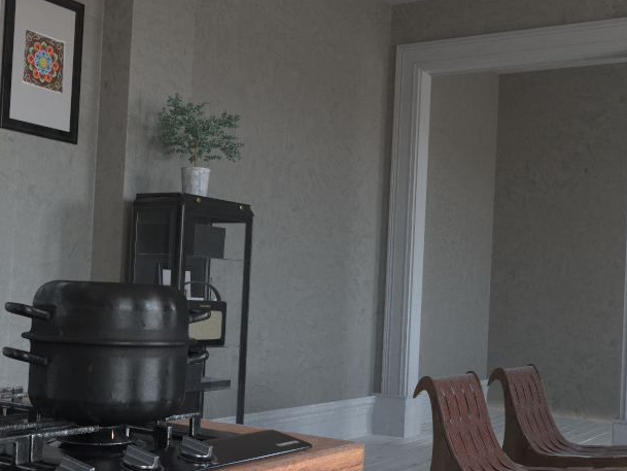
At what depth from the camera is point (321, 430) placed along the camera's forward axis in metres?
6.29

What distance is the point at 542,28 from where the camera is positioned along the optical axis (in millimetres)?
6485

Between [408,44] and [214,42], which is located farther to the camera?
[408,44]

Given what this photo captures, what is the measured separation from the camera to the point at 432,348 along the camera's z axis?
311 inches

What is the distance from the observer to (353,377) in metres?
6.70

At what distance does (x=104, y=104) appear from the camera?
14.7 ft

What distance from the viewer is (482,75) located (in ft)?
28.8

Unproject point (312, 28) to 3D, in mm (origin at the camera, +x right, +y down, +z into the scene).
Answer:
(-9, -1387, 6191)

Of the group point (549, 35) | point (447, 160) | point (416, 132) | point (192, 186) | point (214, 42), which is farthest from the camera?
point (447, 160)

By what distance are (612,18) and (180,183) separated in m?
3.33

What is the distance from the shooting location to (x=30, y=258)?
413 centimetres

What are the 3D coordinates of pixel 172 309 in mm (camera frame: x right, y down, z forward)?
(-149, 78, 955)

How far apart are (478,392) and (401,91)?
3425 mm

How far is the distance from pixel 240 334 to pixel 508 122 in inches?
212

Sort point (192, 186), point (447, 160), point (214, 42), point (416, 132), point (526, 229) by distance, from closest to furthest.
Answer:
1. point (192, 186)
2. point (214, 42)
3. point (416, 132)
4. point (447, 160)
5. point (526, 229)

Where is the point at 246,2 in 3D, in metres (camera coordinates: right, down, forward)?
(-0.41, -1.40, 5.55)

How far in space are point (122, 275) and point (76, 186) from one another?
48cm

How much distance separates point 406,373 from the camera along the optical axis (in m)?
6.84

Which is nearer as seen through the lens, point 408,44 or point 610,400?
point 408,44

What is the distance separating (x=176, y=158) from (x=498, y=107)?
518cm

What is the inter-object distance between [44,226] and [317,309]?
2.49 meters

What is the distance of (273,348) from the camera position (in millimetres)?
5804

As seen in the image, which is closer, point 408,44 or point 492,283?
point 408,44
